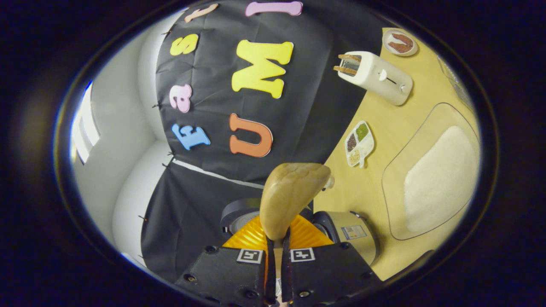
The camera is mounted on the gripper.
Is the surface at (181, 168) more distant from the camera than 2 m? nope
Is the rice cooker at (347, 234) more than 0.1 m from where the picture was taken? yep
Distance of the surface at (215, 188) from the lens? Depth: 1.031 m.
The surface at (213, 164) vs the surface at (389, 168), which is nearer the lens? The surface at (389, 168) is the nearer one.
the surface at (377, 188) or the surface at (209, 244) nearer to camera That's the surface at (377, 188).
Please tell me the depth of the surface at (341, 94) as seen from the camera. Approximately 0.540 m.
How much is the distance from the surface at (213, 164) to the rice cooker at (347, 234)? I'd say 1.118 m.
